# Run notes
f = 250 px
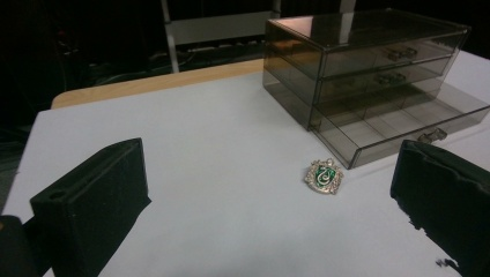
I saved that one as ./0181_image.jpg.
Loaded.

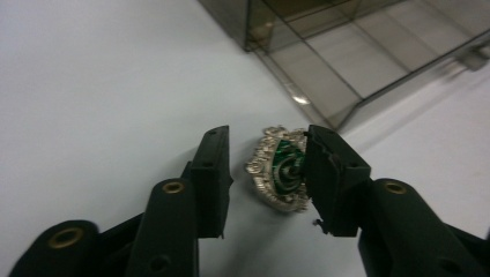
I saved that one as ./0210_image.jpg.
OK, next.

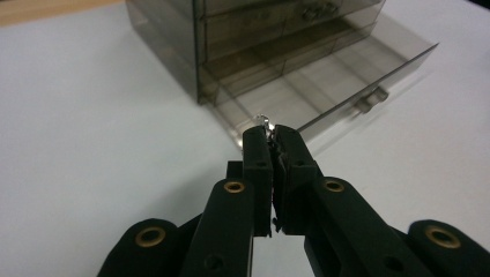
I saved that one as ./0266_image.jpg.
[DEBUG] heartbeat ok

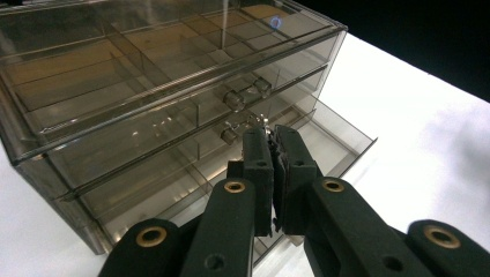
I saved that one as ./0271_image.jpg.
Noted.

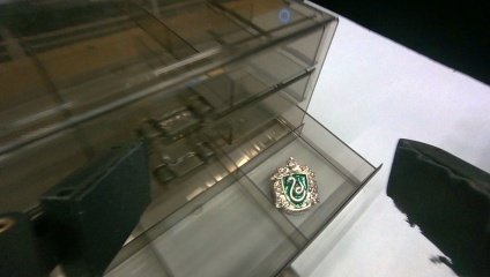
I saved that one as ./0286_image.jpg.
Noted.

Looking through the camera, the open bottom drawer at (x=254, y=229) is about 167 millimeters away.
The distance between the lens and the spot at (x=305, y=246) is 137 millimeters.
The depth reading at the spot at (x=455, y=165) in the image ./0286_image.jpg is 67 millimeters.
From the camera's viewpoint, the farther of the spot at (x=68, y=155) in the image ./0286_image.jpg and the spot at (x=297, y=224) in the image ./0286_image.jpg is the spot at (x=297, y=224) in the image ./0286_image.jpg.
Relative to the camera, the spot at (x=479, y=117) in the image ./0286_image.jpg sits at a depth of 267 millimeters.
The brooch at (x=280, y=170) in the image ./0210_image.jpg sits 108 millimeters from the camera.
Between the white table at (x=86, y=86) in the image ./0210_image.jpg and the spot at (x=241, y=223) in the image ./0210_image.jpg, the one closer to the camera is the spot at (x=241, y=223) in the image ./0210_image.jpg.
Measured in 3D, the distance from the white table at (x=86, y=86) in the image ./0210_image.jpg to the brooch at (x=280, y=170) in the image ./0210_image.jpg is 113 millimeters.
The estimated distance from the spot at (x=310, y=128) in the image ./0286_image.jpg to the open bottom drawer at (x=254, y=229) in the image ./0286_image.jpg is 92 millimeters.
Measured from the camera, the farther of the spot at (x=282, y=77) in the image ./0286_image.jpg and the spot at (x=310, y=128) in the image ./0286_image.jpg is the spot at (x=310, y=128) in the image ./0286_image.jpg.
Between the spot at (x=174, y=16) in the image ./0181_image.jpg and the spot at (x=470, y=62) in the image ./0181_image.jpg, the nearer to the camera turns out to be the spot at (x=470, y=62) in the image ./0181_image.jpg.
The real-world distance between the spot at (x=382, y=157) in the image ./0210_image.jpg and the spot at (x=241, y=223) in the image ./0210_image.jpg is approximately 77 millimeters.
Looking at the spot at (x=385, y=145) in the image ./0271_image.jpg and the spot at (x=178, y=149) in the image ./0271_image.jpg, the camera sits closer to the spot at (x=178, y=149) in the image ./0271_image.jpg.
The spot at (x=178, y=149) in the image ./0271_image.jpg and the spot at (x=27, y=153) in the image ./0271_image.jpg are 74 millimeters apart.
